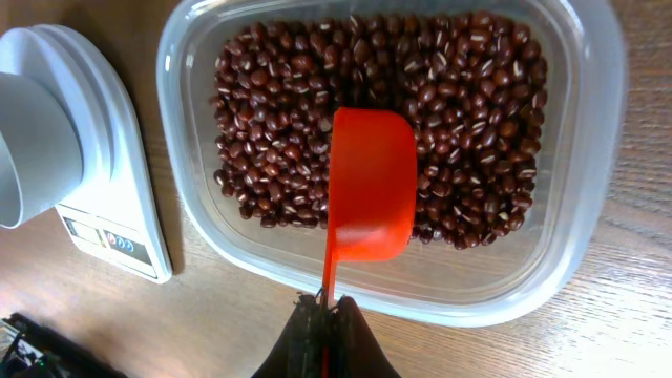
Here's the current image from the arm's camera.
Prompt: Tell which is farther away: the spot at (x=307, y=312) or the spot at (x=483, y=193). Reply in plain English.
Response: Between the spot at (x=307, y=312) and the spot at (x=483, y=193), the greater distance from the camera belongs to the spot at (x=483, y=193).

Prompt: In this photo, does the spot at (x=129, y=361) lie less than 19 cm from the point the shot was taken from?
Response: no

Prompt: Find the depth of the spot at (x=589, y=251). Reply in plain English.
Response: The spot at (x=589, y=251) lies at roughly 15 cm from the camera.

Prompt: In this picture, how far from the camera is the spot at (x=51, y=309)? Reply in plain English.
Response: Measured from the camera, the spot at (x=51, y=309) is 53 cm away.

Prompt: If you stretched a string from the spot at (x=51, y=309) straight to the spot at (x=135, y=282), how long would it be? Reply in plain English.
Response: The straight-line distance between the spot at (x=51, y=309) and the spot at (x=135, y=282) is 29 cm.

